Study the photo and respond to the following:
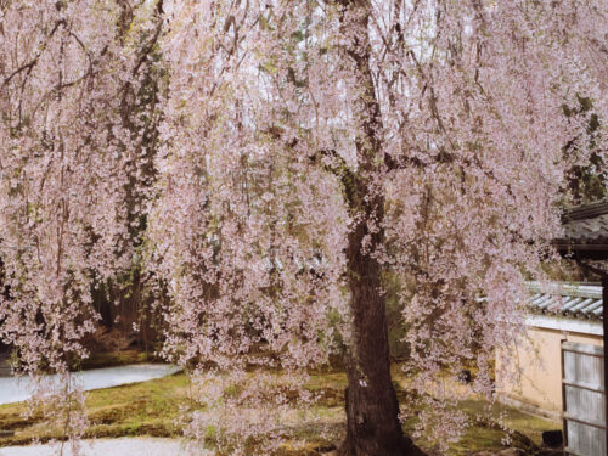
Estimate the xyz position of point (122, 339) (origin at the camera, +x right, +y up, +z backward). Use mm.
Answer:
(-4123, -2503, -16318)

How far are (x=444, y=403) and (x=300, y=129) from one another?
8.52 feet

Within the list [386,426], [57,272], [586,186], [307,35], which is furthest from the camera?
[586,186]

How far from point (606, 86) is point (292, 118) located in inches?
119

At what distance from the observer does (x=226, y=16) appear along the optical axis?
12.8 ft

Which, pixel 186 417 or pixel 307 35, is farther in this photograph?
pixel 186 417

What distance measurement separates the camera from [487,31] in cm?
449

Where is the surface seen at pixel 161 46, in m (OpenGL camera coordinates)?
(-0.81, 1.03, -3.95)

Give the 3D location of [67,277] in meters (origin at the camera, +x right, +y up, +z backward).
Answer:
(-1.47, -0.30, -4.45)

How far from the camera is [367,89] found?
16.3 ft

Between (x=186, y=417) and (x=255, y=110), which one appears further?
(x=186, y=417)

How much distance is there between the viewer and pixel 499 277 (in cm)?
527

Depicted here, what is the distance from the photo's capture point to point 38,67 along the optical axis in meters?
4.60

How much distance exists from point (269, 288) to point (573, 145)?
3364 mm

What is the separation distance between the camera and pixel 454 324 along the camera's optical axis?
218 inches

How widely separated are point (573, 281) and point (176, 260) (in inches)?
306

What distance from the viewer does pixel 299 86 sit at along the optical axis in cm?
464

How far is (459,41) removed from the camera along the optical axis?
4449 millimetres

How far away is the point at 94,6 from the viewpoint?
463 cm

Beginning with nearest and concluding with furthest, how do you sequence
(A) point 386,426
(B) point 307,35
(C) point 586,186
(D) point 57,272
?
(D) point 57,272 < (B) point 307,35 < (A) point 386,426 < (C) point 586,186

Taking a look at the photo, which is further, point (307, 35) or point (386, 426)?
point (386, 426)

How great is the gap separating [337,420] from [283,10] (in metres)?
6.76

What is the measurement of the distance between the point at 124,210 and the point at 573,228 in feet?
12.4
